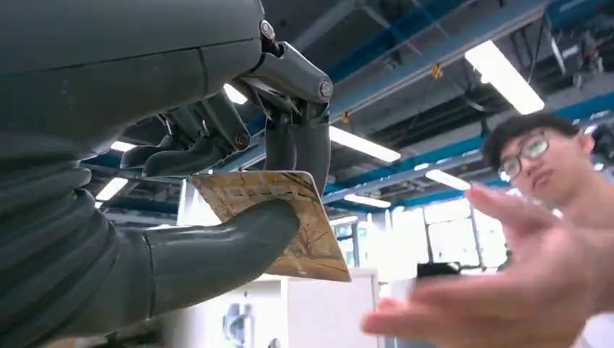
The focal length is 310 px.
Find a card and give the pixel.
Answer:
(316, 235)

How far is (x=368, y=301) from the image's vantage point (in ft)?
1.756

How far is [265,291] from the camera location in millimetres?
744

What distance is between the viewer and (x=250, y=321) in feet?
2.550

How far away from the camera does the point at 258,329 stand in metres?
0.748

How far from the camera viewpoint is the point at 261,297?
2.485ft

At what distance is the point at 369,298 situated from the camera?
54.0 centimetres
